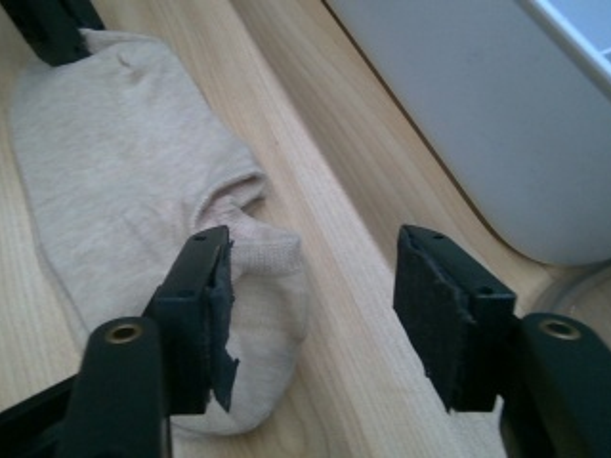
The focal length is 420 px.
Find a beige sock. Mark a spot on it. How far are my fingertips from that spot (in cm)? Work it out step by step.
Where the fingertips would meet: pixel (310, 253), depth ~ 11.2 cm
Beige sock: pixel (140, 172), depth ~ 17.3 cm
Forward = object depth - fingertip depth = 17.3 - 11.2 = 6.1 cm
Right of the fingertips ~ -6.6 cm
Down from the fingertips ~ -3.0 cm
Distance = sqrt(forward**2 + right**2 + down**2) = sqrt(6.1**2 + (-6.6)**2 + (-3.0)**2) = 9.5 cm
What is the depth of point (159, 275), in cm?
15.4
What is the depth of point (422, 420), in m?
0.140
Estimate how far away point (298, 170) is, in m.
0.177
